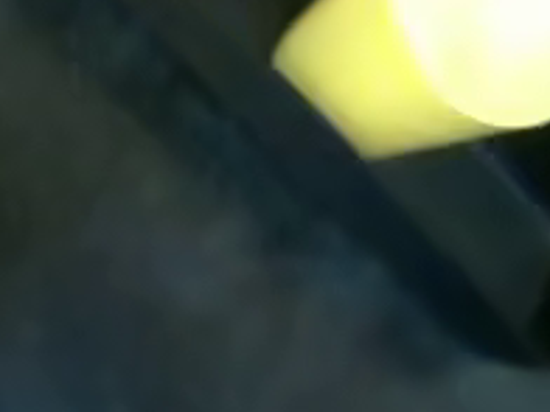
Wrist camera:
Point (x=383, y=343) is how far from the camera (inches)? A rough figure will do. 14 inches
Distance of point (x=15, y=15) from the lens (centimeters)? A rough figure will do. 30 centimeters
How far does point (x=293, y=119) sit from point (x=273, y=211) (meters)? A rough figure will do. 0.04 meters
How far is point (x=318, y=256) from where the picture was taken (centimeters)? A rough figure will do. 35 centimeters
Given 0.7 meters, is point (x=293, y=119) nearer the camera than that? yes
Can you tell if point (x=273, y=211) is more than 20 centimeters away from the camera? yes
